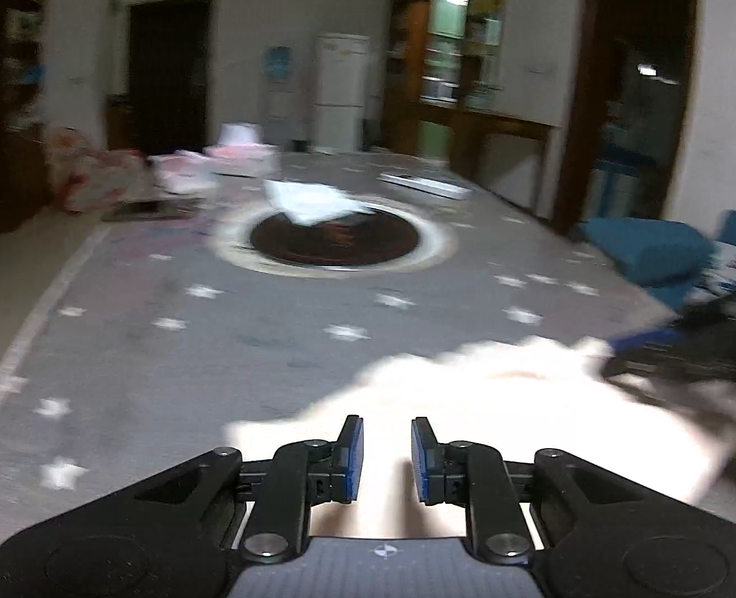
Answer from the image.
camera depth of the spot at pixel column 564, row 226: 251 centimeters
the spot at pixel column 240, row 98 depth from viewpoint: 424 centimeters
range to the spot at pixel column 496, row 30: 267 centimeters
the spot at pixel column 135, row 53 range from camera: 353 centimeters
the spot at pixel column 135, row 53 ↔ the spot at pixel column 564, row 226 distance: 469 centimeters
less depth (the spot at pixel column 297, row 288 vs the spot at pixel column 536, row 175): the spot at pixel column 297, row 288
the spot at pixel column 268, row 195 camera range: 68 centimeters
